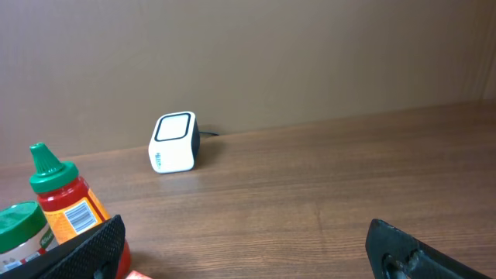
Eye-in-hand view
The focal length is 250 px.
lateral offset of the bottle located at (74, 211) from the gripper fingers? Round it. Spell it out.
Seven inches left
How far forward along the gripper's pointing direction does the bottle located at (74, 211) sit relative to the gripper's fingertips? Round it. Spell it out.
Five inches
What lateral and vertical jog brings the TCP onto the line toward the jar located at (26, 235)? Round it. Spell it out.
Ten inches left, six inches down
What forward advance puts the fingertips level with the jar located at (26, 235)? Round it. Spell it out.
Six inches
